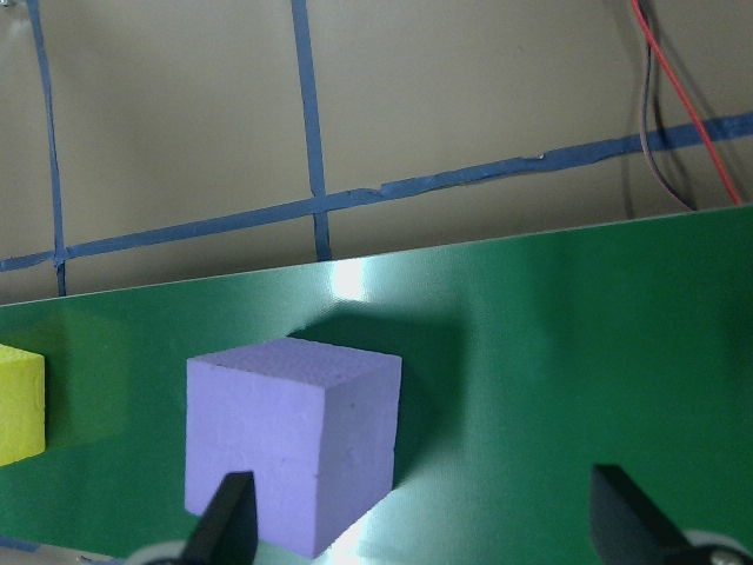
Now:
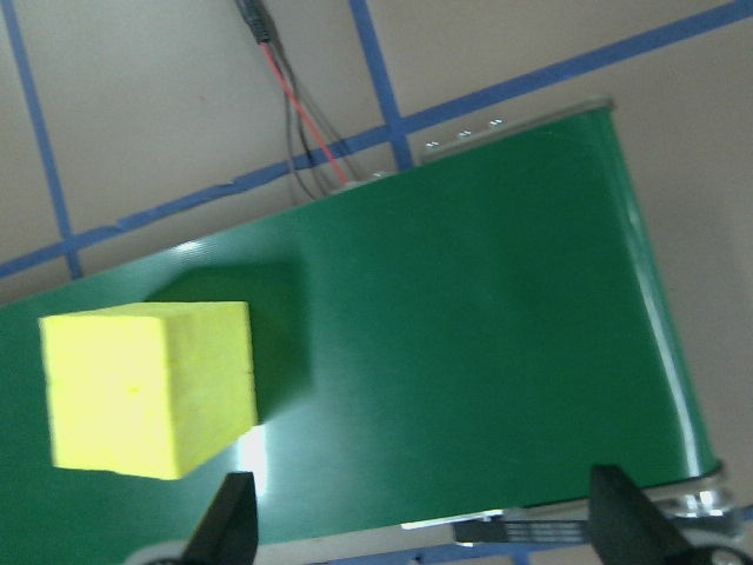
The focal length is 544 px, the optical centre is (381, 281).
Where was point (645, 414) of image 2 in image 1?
out of view
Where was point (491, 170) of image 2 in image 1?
out of view
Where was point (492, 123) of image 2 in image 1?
out of view
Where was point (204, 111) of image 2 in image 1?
[519, 63]
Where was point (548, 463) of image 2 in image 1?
out of view
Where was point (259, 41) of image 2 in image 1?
out of view
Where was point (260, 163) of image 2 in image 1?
[587, 136]
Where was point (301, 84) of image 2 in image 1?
[668, 39]
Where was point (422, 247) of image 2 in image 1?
out of view
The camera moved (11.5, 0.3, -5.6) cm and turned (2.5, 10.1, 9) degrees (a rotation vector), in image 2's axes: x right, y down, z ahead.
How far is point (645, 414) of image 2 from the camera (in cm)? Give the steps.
Match in image 1: out of view, so can't triangulate
Depth by eye ≈ 21.7 cm
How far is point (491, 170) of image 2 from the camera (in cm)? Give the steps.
Match in image 1: out of view, so can't triangulate
Depth by eye ≈ 22.8 cm
